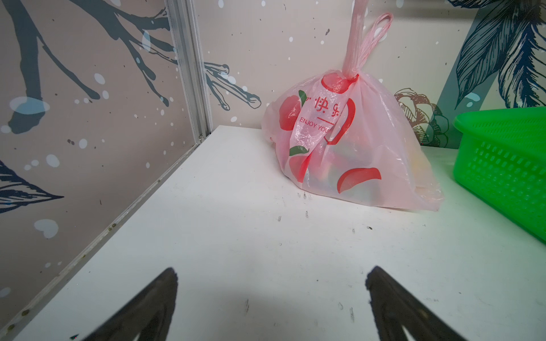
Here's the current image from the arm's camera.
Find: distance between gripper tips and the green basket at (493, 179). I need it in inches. ~14.8 inches.
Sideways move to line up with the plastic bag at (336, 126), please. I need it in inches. Right: 3.5 inches.
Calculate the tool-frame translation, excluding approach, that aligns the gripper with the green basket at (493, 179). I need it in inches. Right: 12.9 inches and down: 2.2 inches.
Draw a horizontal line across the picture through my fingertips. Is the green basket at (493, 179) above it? Yes.
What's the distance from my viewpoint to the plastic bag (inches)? ~10.2 inches.
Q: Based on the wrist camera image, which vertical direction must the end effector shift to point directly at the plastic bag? Up.
